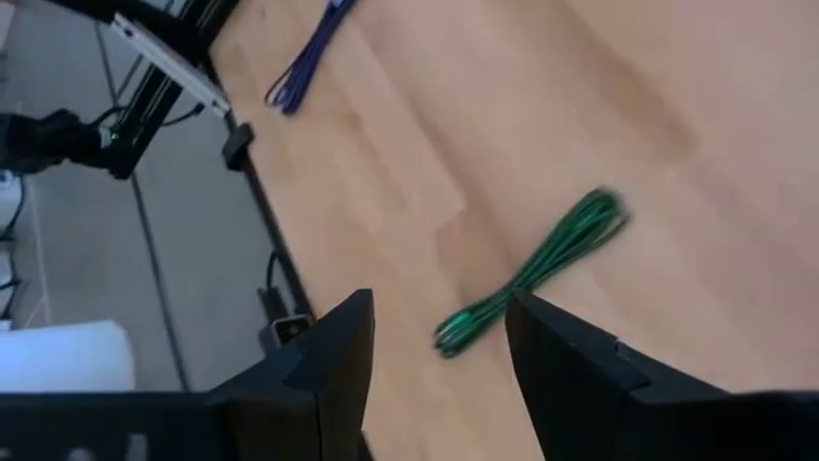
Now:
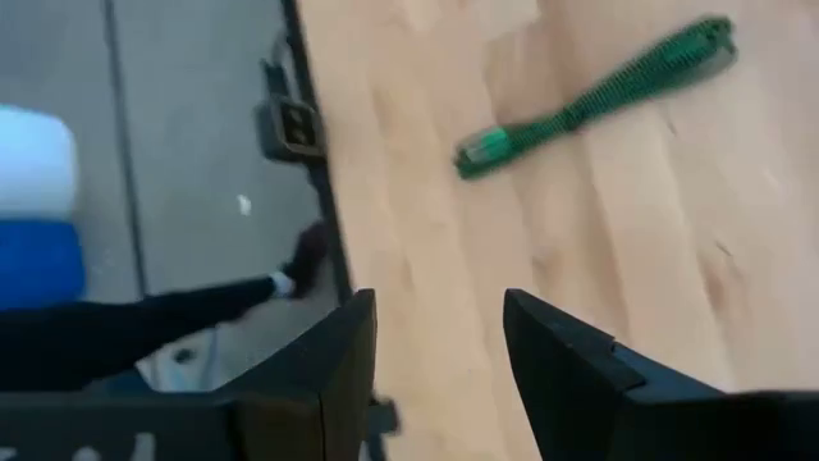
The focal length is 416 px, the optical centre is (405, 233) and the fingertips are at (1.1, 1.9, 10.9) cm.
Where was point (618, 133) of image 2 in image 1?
[561, 291]
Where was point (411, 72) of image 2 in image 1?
[381, 271]
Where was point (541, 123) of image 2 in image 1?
[494, 296]
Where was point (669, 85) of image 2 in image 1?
[585, 246]
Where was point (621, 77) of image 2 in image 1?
[546, 246]
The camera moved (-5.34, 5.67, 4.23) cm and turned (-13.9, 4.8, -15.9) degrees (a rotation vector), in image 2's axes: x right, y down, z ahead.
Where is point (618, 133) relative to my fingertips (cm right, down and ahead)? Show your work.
Same point in image 1: (561, 291)
Lens distortion: small
Without the rotation = (561, 291) rotated by (13.9, -4.8, 15.9) degrees = (513, 225)
Disparity in x = 513 - 618 = -105 px
Pixels from centre = 513 - 405 = 108 px
Depth = (focal length * move right - pixels from centre * move ahead) / disparity = (416 * (-5.34) - 108 * 4.23) / (-105) = (-2221.44 - 456.84) / (-105) = -2678.28 / (-105) = 25.5 cm
Right of the camera ≈ 13.2 cm
Down from the camera ≈ -6.2 cm
From the fingertips = (right, down, depth) - fingertips = (13.2, -6.2, 25.5) - (1.1, 1.9, 10.9) = (12.1, -8.1, 14.6) cm
Would the fingertips close on that exact spot? no
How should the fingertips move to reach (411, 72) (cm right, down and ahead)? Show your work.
Same point in image 1: (381, 271)
Lens distortion: small
Without the rotation = (381, 271) rotated by (13.9, -4.8, 15.9) degrees = (350, 157)
Disparity in y = 157 - 72 = 85 px
Pixels from centre = 157 - 233 = -76 px
Depth = (focal length * move down - pixels from centre * move ahead) / disparity = (416 * 5.67 - (-76) * 4.23) / 85 = (2358.72 - (-321.48)) / 85 = 2680.2 / 85 = 31.5 cm
Right of the camera = (x - centre x) * depth / focal length = (411 - 405) * 31.5 / 416 = 0.5 cm
Down from the camera = (y - centre y) * depth / focal length = (72 - 233) * 31.5 / 416 = -12.2 cm
From the fingertips = (right, down, depth) - fingertips = (0.5, -12.2, 31.5) - (1.1, 1.9, 10.9) = (-0.6, -14.1, 20.6) cm
Would the fingertips close on that exact spot? no
